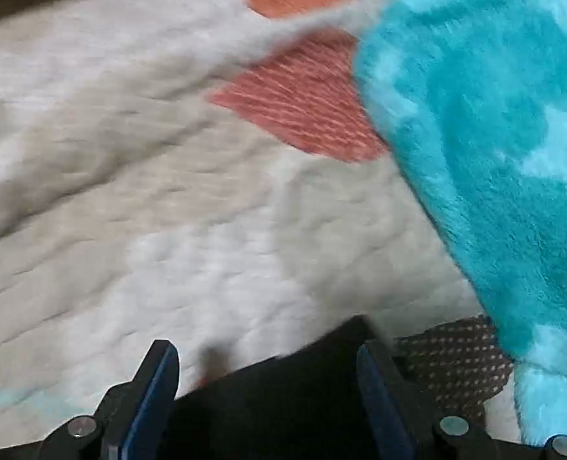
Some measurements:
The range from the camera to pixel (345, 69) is 0.203 m.
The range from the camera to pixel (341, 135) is 0.189 m.
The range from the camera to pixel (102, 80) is 0.161 m.
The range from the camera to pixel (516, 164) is 0.137 m.
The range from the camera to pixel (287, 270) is 0.164 m.
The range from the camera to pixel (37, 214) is 0.143 m.
